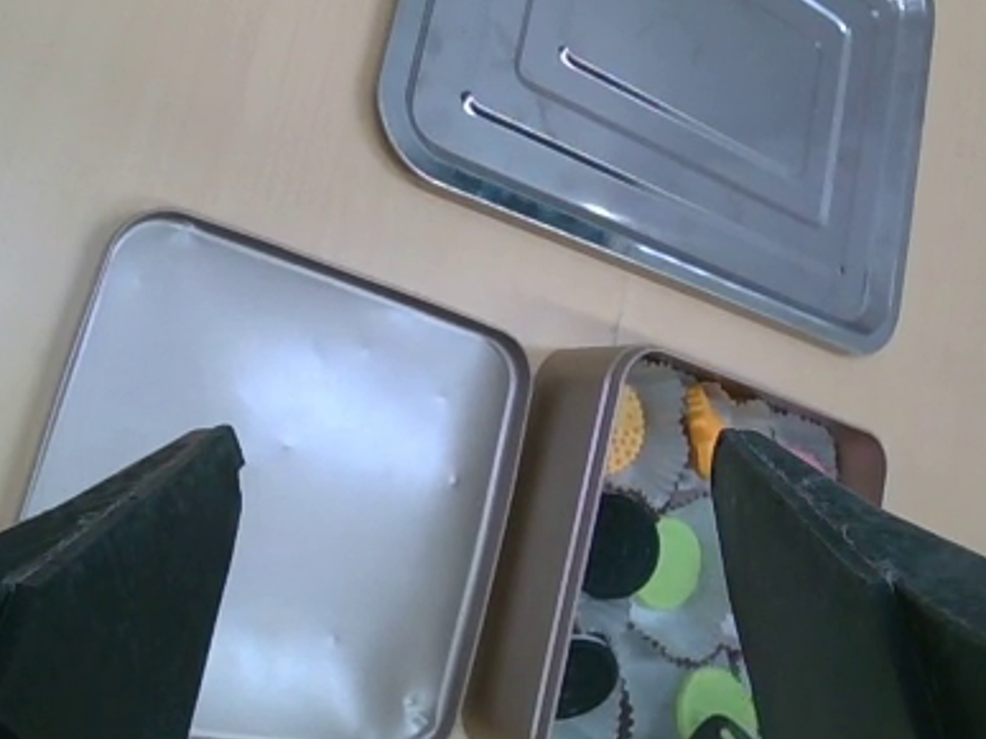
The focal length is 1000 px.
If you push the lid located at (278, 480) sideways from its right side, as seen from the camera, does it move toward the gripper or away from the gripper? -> away from the gripper
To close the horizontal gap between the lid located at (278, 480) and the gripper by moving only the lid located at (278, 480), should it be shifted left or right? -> right
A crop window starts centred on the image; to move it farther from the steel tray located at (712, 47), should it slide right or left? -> left
